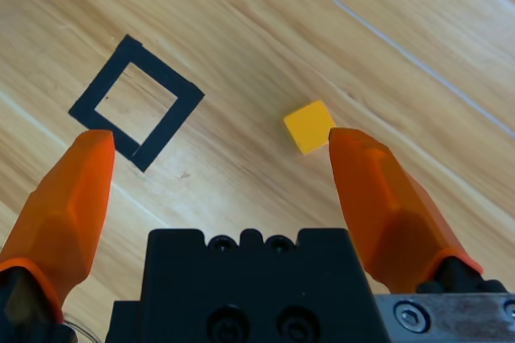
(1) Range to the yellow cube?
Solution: 35.8 cm.
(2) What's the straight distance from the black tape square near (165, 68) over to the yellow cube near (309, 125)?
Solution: 15.5 cm.
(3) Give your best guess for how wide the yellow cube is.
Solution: 4.1 cm.
